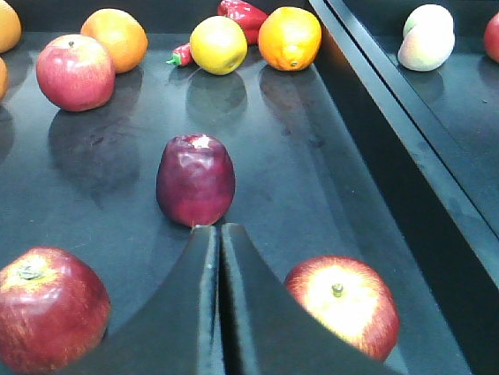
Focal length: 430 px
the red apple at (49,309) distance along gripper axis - 115 mm.
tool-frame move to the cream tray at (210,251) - Cream tray not found.
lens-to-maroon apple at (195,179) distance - 377 mm.
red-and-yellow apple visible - Yes.
